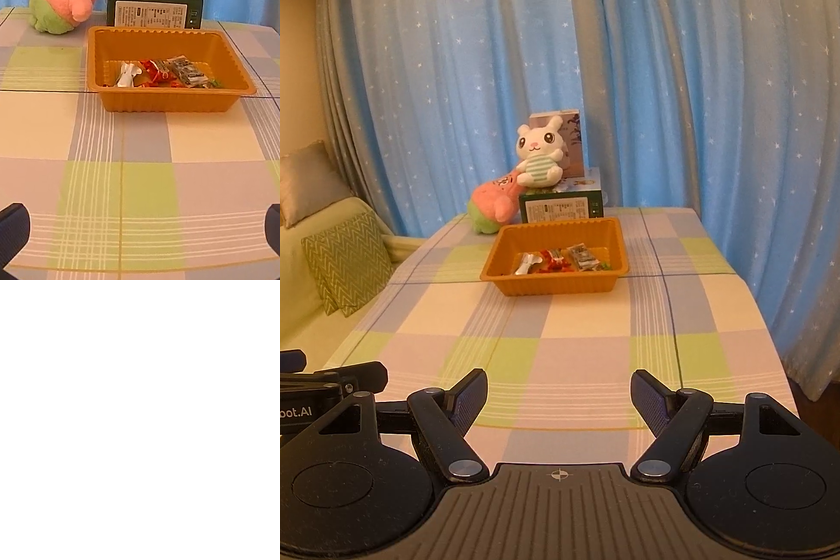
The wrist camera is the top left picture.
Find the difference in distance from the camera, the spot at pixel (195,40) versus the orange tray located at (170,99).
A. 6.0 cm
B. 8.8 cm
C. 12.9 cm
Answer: C
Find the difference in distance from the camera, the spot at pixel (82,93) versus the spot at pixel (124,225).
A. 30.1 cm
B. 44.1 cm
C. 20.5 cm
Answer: C
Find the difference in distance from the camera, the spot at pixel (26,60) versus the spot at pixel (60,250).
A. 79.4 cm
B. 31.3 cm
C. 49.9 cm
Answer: B
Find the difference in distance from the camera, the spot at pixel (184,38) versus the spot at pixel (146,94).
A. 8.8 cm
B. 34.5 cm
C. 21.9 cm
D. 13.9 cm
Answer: D
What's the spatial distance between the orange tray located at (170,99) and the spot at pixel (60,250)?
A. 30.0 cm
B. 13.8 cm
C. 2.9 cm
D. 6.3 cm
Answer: A
